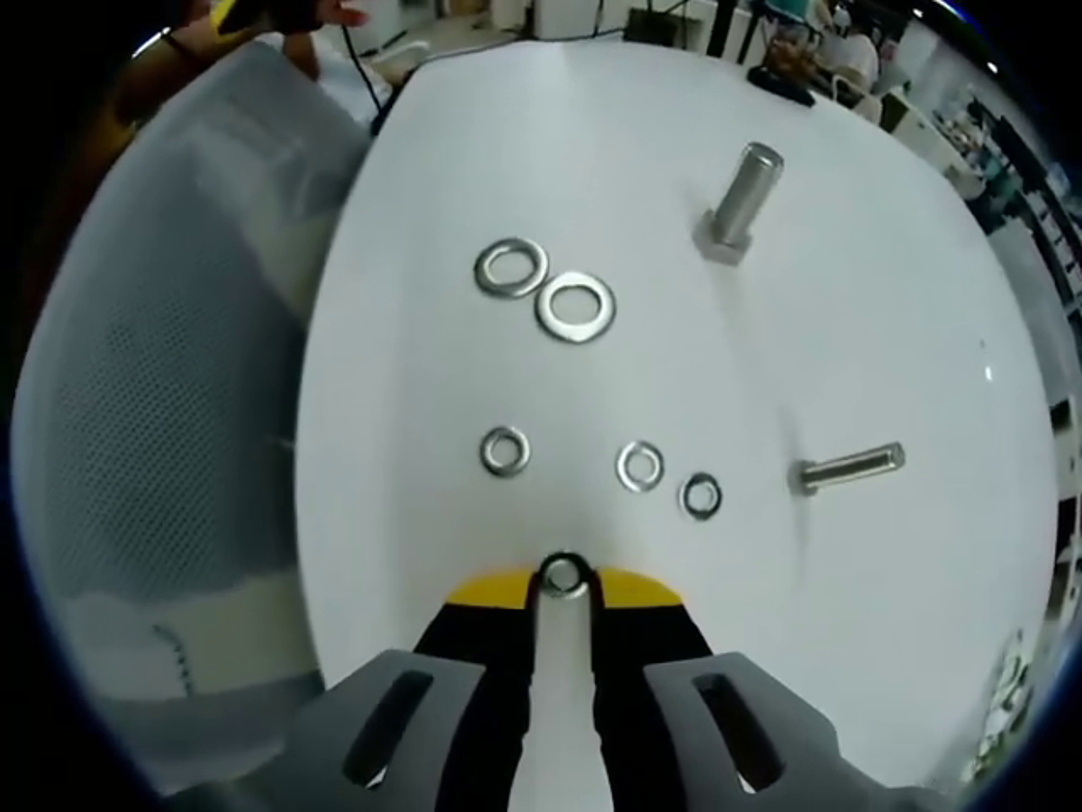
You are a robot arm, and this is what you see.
the small washer seen at (577, 334) depth (from camera):
0.147 m.
the small washer seen at (577, 334) grip opening:
0.034 m.
